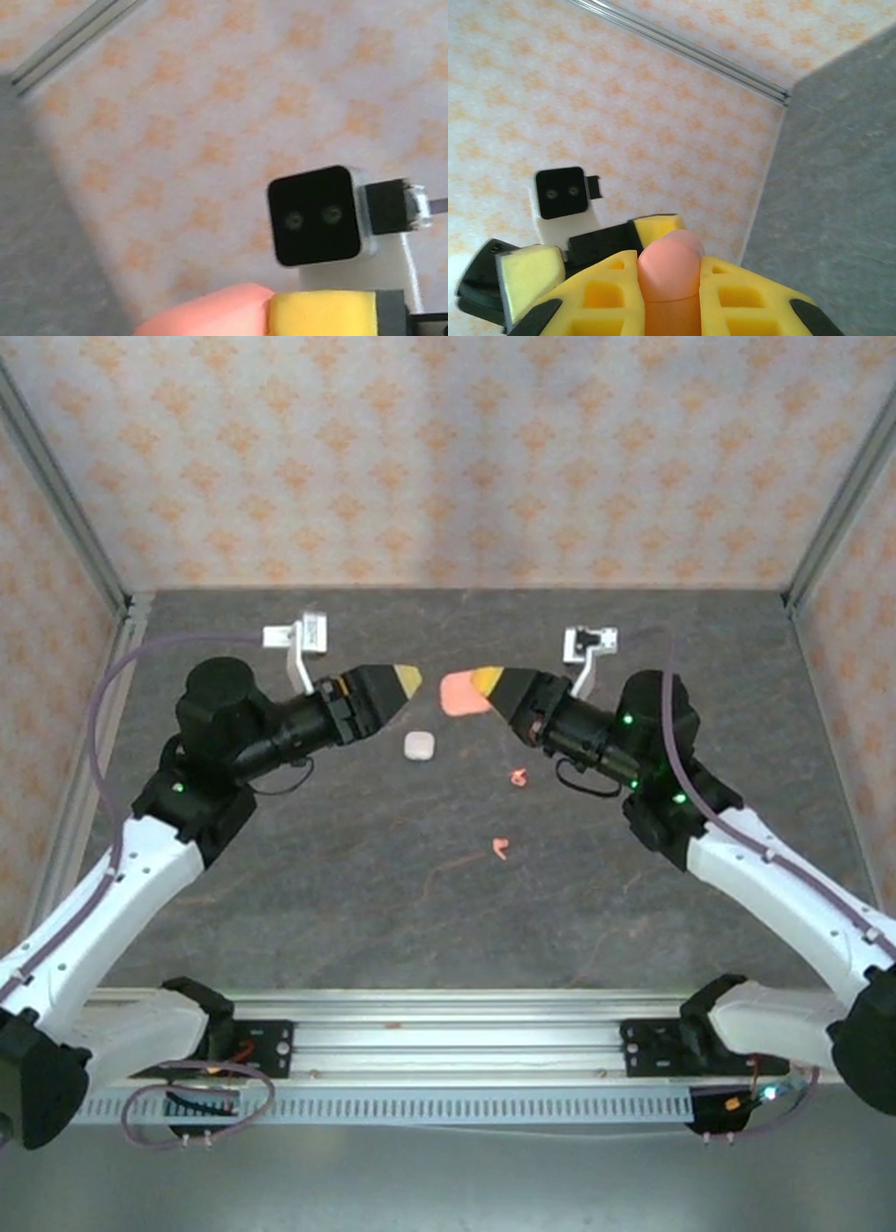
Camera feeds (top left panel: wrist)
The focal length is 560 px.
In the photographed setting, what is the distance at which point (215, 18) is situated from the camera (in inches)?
32.02

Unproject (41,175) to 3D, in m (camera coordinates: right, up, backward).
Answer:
(-0.259, -0.011, -0.777)

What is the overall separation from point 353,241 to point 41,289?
491 mm

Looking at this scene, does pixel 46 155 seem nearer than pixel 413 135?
No

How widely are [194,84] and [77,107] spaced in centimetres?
19.6

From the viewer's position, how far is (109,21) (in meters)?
0.84

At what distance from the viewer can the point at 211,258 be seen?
0.80 meters

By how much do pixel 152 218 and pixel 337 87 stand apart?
12.51 inches

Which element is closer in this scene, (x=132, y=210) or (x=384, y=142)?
(x=384, y=142)

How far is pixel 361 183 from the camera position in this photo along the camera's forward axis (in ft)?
0.81

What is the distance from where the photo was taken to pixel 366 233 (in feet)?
0.79

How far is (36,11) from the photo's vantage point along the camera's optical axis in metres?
0.78

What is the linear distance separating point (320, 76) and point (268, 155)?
0.410ft

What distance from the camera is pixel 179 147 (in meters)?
0.82

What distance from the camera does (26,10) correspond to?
2.521 feet

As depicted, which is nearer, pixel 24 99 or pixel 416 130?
pixel 416 130

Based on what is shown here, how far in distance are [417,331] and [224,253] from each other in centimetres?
58.0

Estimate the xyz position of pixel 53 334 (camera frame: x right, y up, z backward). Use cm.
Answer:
(-19.4, -18.8, -60.8)

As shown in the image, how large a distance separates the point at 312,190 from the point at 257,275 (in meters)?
0.54

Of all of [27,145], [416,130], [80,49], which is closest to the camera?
[416,130]

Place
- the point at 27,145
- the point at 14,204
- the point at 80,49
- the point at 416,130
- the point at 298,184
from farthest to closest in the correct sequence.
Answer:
1. the point at 80,49
2. the point at 27,145
3. the point at 416,130
4. the point at 14,204
5. the point at 298,184

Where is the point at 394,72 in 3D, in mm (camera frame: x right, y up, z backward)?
(214, 120, -739)

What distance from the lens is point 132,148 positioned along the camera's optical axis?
0.84 m
